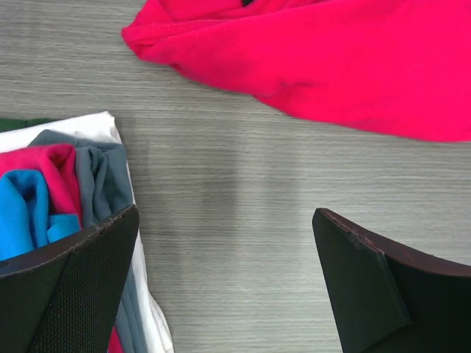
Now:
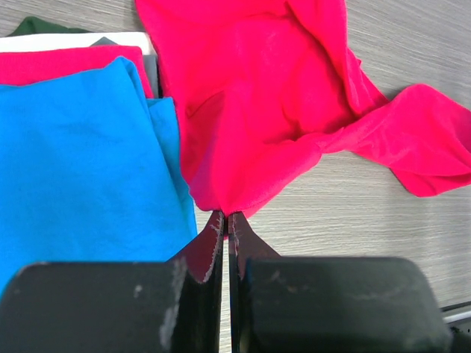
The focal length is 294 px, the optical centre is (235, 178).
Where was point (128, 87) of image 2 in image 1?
[20, 209]
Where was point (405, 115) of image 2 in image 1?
out of view
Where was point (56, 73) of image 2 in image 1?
out of view
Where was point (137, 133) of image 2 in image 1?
hidden
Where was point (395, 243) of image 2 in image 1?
out of view
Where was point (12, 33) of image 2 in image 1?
out of view
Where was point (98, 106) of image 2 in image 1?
out of view
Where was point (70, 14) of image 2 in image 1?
[32, 104]
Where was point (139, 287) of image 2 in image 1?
on the gripper
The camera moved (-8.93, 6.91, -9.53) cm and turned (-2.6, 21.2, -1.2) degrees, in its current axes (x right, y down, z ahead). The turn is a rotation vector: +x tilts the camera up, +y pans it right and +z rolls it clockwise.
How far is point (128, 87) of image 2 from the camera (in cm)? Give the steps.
Match in image 1: (20, 209)
Lens distortion: small
Corrected for the turn = (20, 209) rotated by (2.6, -21.2, 1.2) degrees = (-223, 199)
Disparity in x = -223 - 128 = -351 px
Pixels from centre = -223 - 235 = -458 px
Depth = (focal length * move right - pixels from centre * move ahead) / disparity = (294 * (-8.93) - (-458) * (-9.53)) / (-351) = (-2625.42 - 4364.74) / (-351) = -6990.16 / (-351) = 19.9 cm
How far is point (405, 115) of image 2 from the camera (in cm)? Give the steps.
Match in image 1: out of view, so can't triangulate
Depth by eye ~ 40.3 cm
